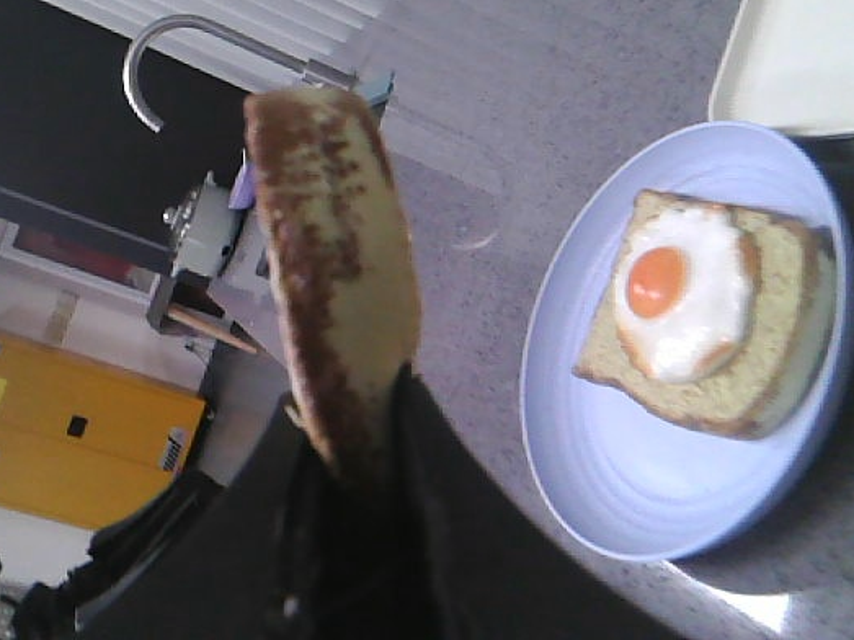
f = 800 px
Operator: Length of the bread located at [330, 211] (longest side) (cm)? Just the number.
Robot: 5.5
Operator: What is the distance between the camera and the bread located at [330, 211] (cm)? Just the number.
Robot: 10.3
